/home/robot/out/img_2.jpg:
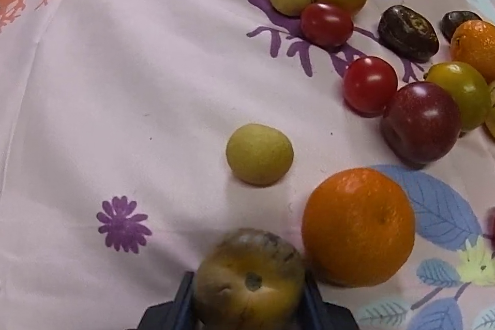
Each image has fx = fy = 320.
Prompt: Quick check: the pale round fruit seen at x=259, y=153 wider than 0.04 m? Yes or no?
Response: no

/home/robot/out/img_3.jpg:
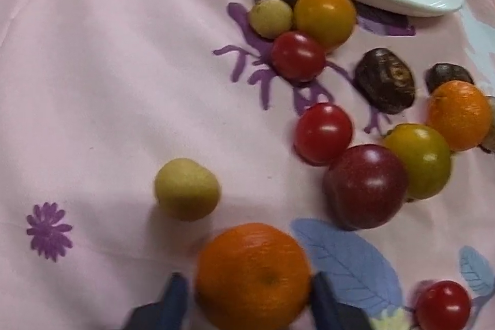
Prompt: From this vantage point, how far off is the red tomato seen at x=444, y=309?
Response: 0.129 m

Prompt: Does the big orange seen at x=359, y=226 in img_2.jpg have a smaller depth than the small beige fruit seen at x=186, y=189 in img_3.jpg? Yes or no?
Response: yes

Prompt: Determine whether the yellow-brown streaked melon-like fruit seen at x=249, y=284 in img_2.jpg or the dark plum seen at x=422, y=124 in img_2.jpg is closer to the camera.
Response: the yellow-brown streaked melon-like fruit

